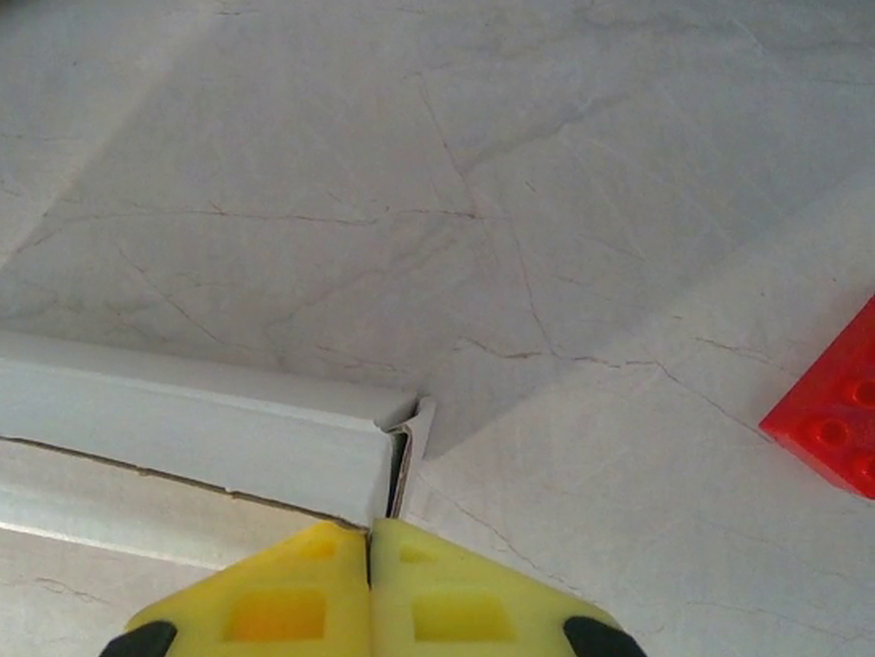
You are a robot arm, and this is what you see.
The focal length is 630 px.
The red brick at (829, 411) on the left side of the tool? True or false?
false
what's the forward distance to the red brick at (829, 411) from the fingertips along the tool axis
No need to be exact.
approx. 9 centimeters
